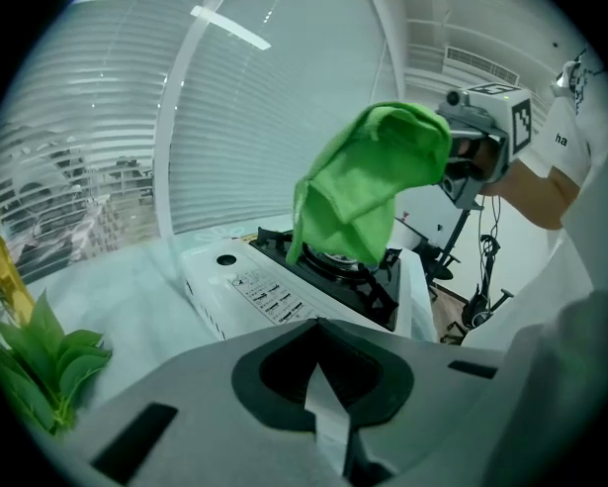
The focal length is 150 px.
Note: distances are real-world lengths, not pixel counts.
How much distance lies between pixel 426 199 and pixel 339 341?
1.333m

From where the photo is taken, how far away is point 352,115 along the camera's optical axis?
2.373 ft

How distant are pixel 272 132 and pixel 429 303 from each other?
0.701 metres

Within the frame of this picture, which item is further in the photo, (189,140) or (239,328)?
(189,140)

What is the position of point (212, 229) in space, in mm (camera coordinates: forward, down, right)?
(393, -41, -264)

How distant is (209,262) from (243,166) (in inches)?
15.49

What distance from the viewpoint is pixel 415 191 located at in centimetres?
109.9

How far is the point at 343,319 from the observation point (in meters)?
0.125

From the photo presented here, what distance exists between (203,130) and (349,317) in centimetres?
49.0

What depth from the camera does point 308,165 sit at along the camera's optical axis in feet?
2.200

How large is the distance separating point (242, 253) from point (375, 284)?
0.165 m

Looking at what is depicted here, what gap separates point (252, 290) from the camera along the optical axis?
0.437 ft

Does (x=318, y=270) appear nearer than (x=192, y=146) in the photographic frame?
Yes

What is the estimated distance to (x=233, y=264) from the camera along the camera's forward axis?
16.1 cm

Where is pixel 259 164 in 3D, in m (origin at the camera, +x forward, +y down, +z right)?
(0.472, -0.270, -0.154)

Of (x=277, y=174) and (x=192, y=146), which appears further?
(x=277, y=174)

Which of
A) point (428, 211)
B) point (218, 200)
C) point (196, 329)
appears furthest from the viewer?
point (428, 211)

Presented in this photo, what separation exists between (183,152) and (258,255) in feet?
1.150

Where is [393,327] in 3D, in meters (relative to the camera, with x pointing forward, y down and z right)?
(0.124, 0.084, 0.090)

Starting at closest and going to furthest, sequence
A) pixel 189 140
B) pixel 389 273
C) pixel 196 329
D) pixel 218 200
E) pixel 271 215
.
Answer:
pixel 196 329
pixel 389 273
pixel 189 140
pixel 218 200
pixel 271 215

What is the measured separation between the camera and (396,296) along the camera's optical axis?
17.0 cm

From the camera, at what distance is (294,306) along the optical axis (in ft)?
0.418

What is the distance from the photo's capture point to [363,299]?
15.6cm
